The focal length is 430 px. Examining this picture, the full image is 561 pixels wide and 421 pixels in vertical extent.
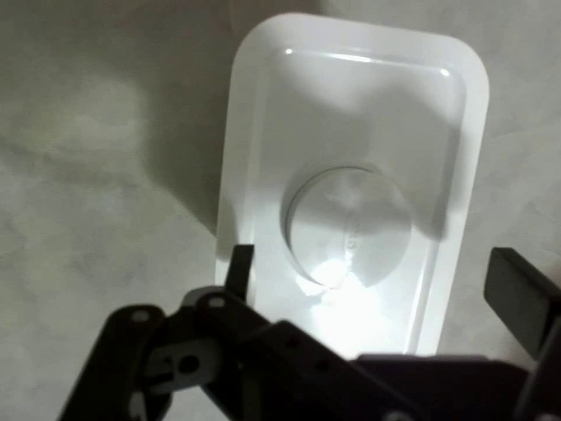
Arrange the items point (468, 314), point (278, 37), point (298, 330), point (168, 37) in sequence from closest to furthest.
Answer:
point (298, 330) < point (278, 37) < point (168, 37) < point (468, 314)

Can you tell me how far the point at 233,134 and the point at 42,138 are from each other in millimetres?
218

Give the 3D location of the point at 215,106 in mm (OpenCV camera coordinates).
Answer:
(-48, -77, 322)

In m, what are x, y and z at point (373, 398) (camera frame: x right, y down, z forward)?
(0.016, 0.032, 0.072)

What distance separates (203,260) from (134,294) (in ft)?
0.205

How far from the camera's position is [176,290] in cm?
35.7

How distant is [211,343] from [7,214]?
0.287m

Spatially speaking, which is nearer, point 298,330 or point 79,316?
point 298,330

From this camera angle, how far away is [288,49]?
0.512ft

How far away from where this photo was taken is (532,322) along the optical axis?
0.422 ft

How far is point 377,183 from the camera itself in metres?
0.171

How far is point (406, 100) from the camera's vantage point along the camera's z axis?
0.547 feet

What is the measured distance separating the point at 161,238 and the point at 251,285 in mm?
224

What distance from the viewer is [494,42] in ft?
1.083

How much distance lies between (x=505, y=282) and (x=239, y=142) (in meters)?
0.107

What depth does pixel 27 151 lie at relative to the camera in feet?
1.040

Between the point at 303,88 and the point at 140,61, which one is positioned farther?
the point at 140,61

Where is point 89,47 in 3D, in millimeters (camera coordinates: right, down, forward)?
(-132, -113, 303)

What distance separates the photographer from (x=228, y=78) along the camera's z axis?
0.317 m

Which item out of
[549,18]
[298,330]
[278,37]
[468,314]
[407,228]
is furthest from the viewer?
[468,314]

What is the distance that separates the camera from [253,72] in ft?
0.516

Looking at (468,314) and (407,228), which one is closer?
(407,228)

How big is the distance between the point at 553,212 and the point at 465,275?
9.5 centimetres
